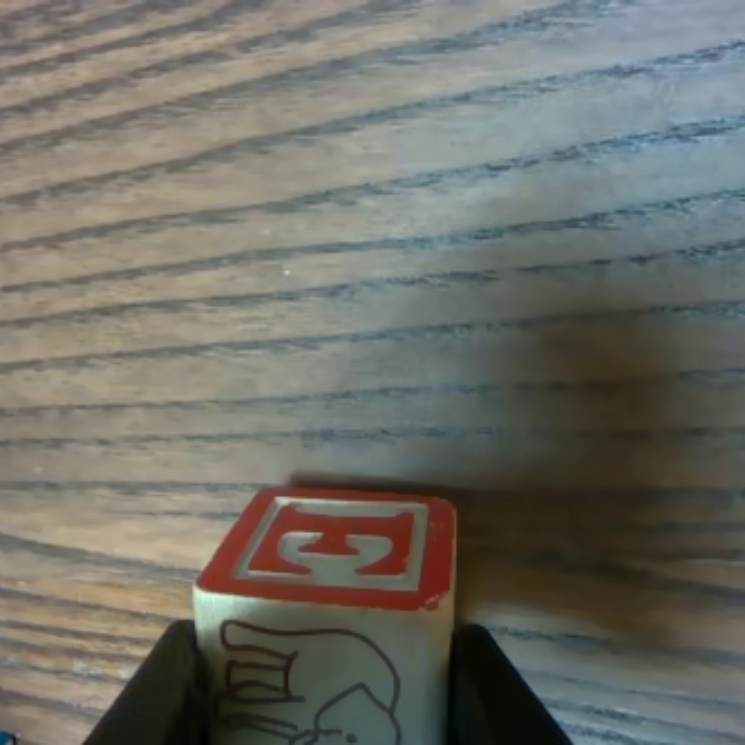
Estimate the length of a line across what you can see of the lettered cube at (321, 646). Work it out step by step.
Physical size ~ 2.8 cm
Edge pixels: (201, 644), (449, 650)
Size in pixels = sqrt((449 - 201)**2 + (650 - 644)**2) = 248 px
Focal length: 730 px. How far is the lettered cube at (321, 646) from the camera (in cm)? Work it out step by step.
Depth = focal length * physical size / size in pixels = 730 * 2.8 / 248 = 8.2 cm
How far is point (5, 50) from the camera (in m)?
0.126
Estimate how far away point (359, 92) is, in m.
0.109
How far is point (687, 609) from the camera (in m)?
0.103
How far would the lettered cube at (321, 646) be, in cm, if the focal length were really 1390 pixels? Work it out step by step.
Depth = focal length * physical size / size in pixels = 1390 * 2.8 / 248 = 15.7 cm
